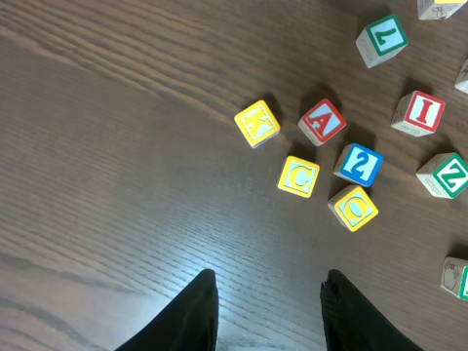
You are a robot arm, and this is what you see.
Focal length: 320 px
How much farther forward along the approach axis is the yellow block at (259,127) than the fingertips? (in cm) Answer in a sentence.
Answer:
Measured along the approach axis, the fingertips are short of the yellow block at (259,127) by 19.3 cm.
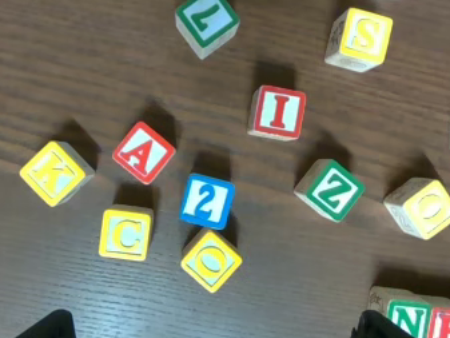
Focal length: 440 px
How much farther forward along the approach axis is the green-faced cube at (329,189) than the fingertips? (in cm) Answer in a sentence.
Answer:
Measured along the approach axis, the fingertips are short of the green-faced cube at (329,189) by 17.7 cm.
